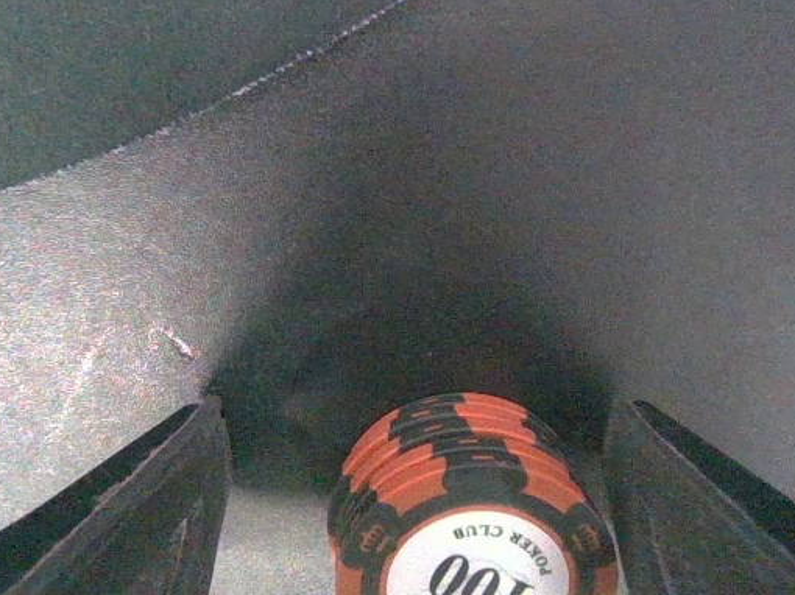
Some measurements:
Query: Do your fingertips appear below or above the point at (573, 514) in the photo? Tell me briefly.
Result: In the photo, the fingertips are above the point at (573, 514).
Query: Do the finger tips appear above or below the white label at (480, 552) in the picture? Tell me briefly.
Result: In the picture, the finger tips are above the white label at (480, 552).
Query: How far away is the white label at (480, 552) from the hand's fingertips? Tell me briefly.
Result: Straight-line range from the fingertips to the white label at (480, 552): 2.1 cm.
